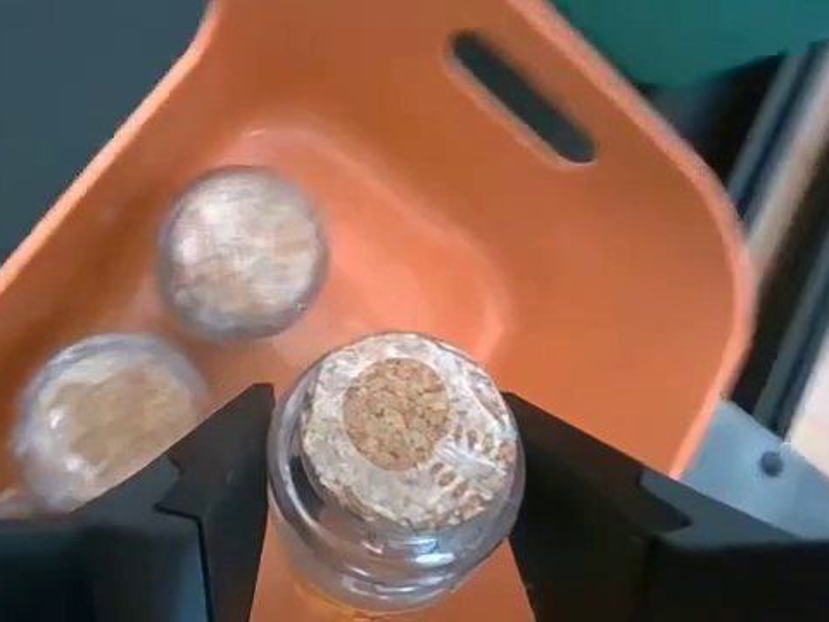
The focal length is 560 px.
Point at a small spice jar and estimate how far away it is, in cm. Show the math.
Pixel: (394, 437)
Edge pixels: (277, 519), (514, 424)
Apparent size = √((514 − 277)² + (519 − 424)²) = 255 px
Actual size ≈ 3.6 cm
Distance = focal length × actual size / apparent size = 560 × 3.6 / 255 = 7.9 cm
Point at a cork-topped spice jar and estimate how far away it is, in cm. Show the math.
Pixel: (114, 398)
Edge pixels: (18, 462), (185, 358)
Apparent size = √((185 − 18)² + (462 − 358)²) = 197 px
Actual size ≈ 3.8 cm
Distance = focal length × actual size / apparent size = 560 × 3.8 / 197 = 10.8 cm
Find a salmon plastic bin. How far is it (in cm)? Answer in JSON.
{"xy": [539, 258], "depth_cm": 17.4}
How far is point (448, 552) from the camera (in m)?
0.074
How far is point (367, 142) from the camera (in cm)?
17.9
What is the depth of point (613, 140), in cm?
13.1
